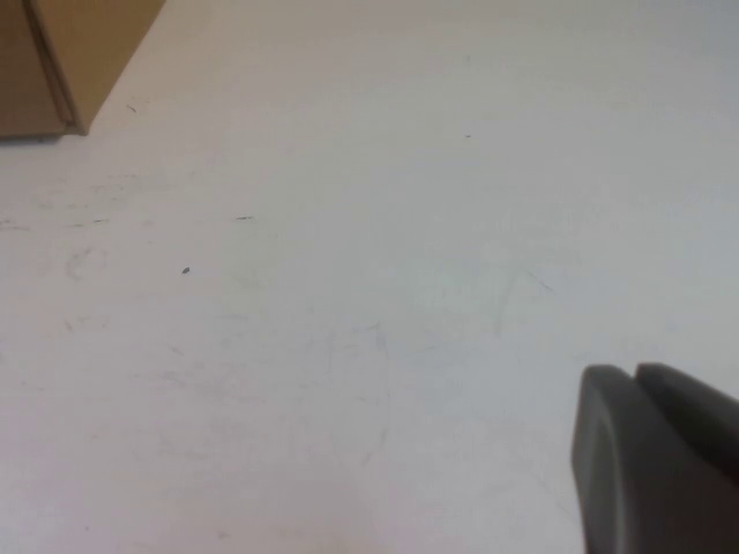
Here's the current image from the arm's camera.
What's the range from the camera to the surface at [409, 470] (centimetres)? 25.1
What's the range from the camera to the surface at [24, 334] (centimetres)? 30.8
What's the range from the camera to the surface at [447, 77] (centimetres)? 47.2
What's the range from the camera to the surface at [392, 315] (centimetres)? 30.8
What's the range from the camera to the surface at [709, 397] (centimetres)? 10.1
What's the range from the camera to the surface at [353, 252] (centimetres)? 34.1
